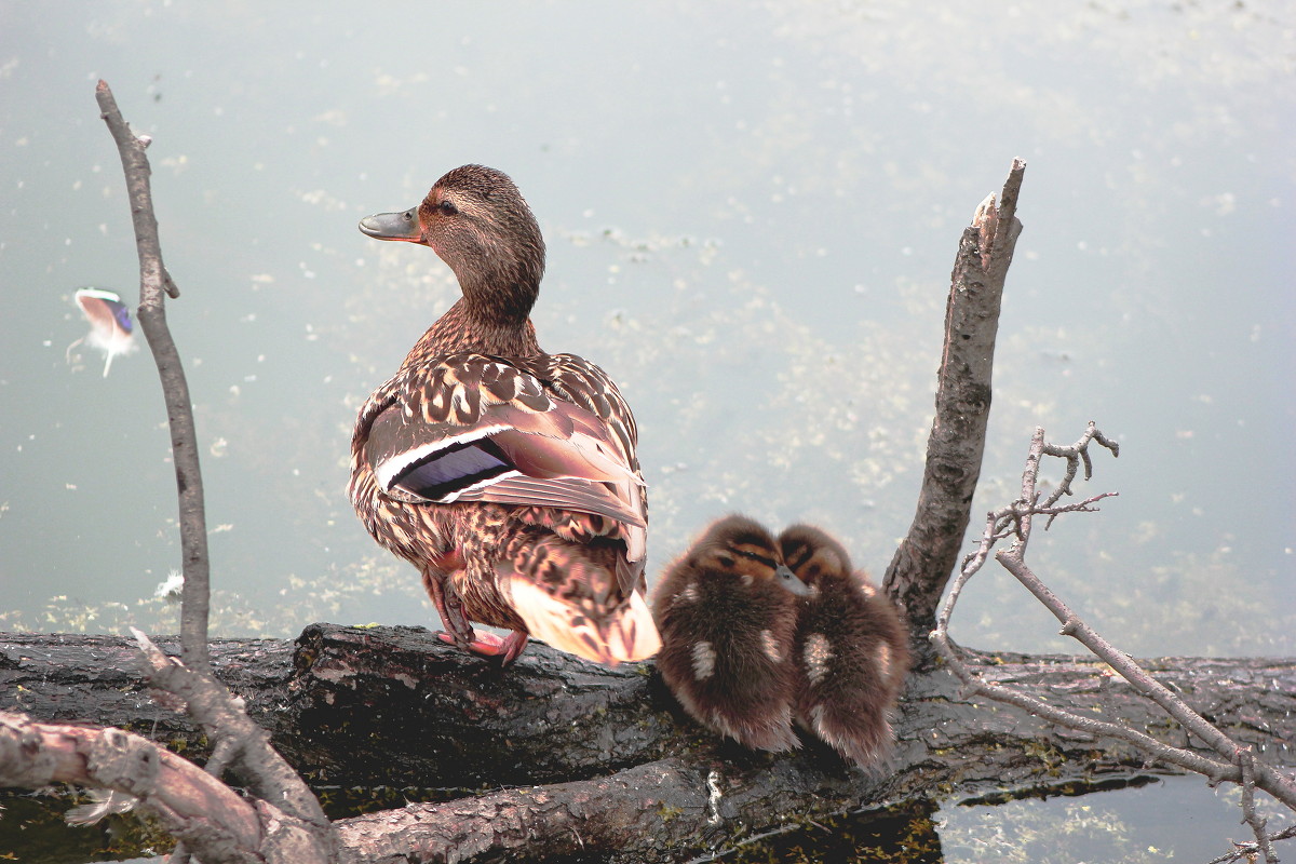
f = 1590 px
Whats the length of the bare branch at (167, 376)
about 39.0 cm
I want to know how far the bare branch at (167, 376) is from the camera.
about 106.4 cm
